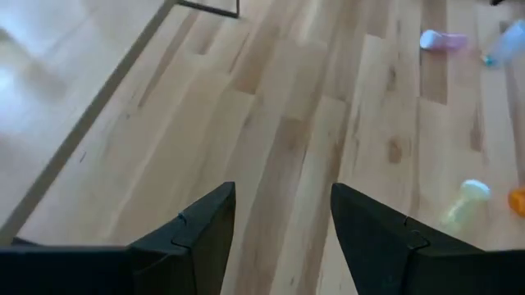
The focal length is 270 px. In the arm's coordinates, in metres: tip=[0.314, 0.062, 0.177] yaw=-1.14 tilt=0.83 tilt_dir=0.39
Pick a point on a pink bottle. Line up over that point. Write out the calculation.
Pink bottle: at (436, 40)
Where the gripper would land: (267, 250)
Error right in the picture ≈ 0.260 m
Error up in the picture ≈ 0.299 m
Picture right, in the arm's axes = (cos(yaw), sin(yaw)) = (cos(-1.14), sin(-1.14)) = (0.418, -0.909)
Picture up, in the arm's axes = (-sin(yaw), cos(yaw)) = (0.909, 0.418)
Move = error right × picture right + error up × picture up = 0.260 × (0.418, -0.909) + 0.299 × (0.909, 0.418) = (0.380, -0.111) m
Goal = tip + move = (0.314, 0.062) + (0.380, -0.111) = (0.694, -0.049) m
Distance to move = √(0.380² + (-0.111)²) = 0.396 m
Lined up before the move (within 0.02 m)? 0.396 ≥ 0.02, so no
